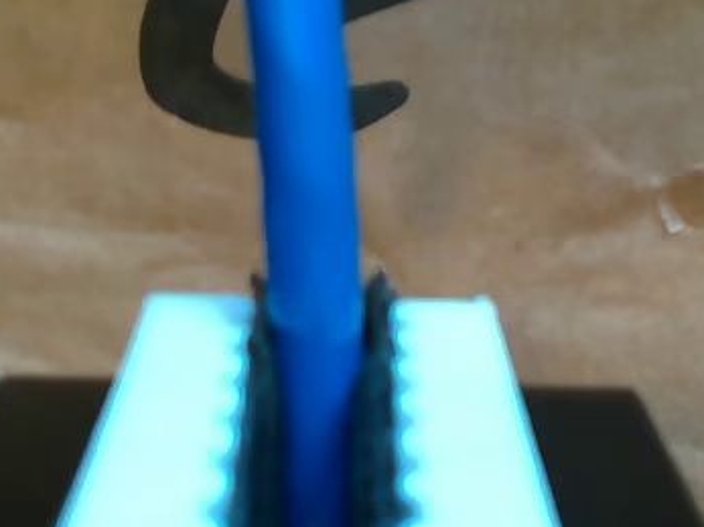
* **viewer distance to the spot at pixel 672,173 (cm):** 25.8
* **the spot at pixel 504,27 camera range (cm):** 24.6
* **sensor-to-spot at pixel 611,1 distance (cm):** 24.1
* **range to the spot at pixel 51,15 (cm):** 24.9
* **distance from the spot at pixel 611,1 to the spot at pixel 408,84 (cm):** 4.3
* **the spot at pixel 169,27 distance from lens (cm):** 24.8
